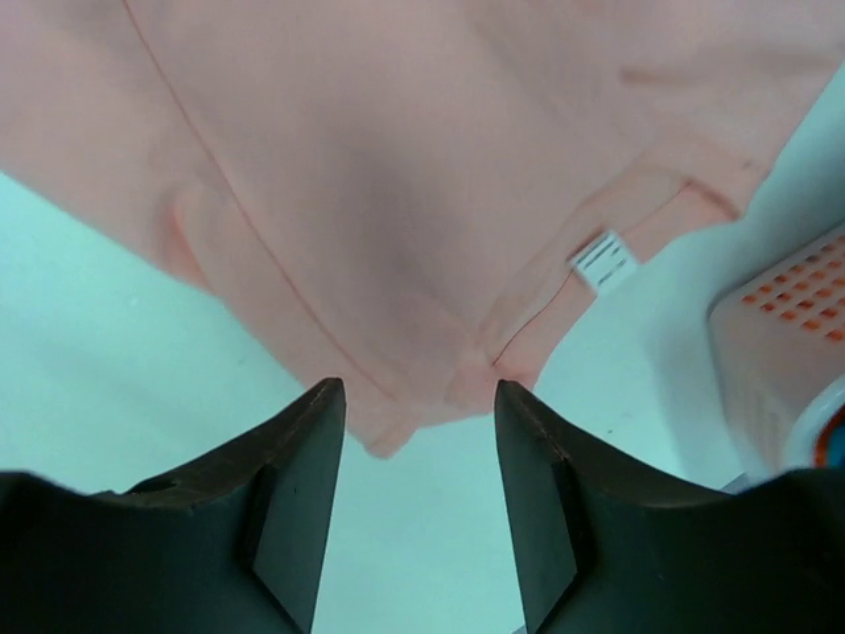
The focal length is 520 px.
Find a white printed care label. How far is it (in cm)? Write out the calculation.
Position in the image: (605, 263)
Edge pixels: (585, 279), (626, 246)
Apparent span = √((626 − 585)² + (279 − 246)²) = 53 px
Actual span ≈ 2.7 cm
Distance = focal length × actual span ÷ apparent span = 520 × 2.7 ÷ 53 = 26.5 cm
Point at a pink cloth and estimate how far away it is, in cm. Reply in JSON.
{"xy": [383, 175], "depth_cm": 21.4}
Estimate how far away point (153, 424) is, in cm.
24.8
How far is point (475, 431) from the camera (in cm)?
32.0
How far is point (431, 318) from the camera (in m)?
0.260
